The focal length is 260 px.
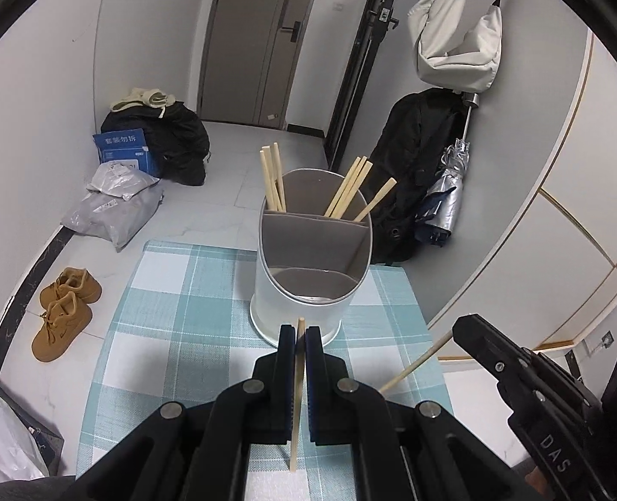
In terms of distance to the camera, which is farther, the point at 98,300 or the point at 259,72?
the point at 259,72

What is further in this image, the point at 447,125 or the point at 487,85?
the point at 447,125

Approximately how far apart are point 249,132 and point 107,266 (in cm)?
174.7

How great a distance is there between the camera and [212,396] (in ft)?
0.76

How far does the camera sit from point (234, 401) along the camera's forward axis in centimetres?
6.3

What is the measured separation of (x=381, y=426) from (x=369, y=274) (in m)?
0.39

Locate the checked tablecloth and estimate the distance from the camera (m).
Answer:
[170,320], 0.284 m

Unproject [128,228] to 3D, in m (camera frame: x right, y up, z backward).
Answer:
(-0.694, 0.097, -0.852)

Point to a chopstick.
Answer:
(297,399)

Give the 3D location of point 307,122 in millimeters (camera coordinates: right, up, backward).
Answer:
(3, 1225, -2306)

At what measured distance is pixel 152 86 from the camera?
50.29 inches

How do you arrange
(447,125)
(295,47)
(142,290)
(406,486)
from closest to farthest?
(406,486) → (142,290) → (447,125) → (295,47)

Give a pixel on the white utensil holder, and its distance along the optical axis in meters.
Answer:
(298, 307), 0.237 meters

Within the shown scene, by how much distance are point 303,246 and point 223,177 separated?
1.31 meters

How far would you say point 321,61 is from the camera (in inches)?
74.58

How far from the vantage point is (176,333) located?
27.4 centimetres

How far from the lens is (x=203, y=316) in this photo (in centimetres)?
30.3

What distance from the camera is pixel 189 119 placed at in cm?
107.9

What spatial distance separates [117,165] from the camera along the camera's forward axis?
3.073 ft

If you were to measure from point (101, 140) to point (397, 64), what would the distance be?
131.0cm
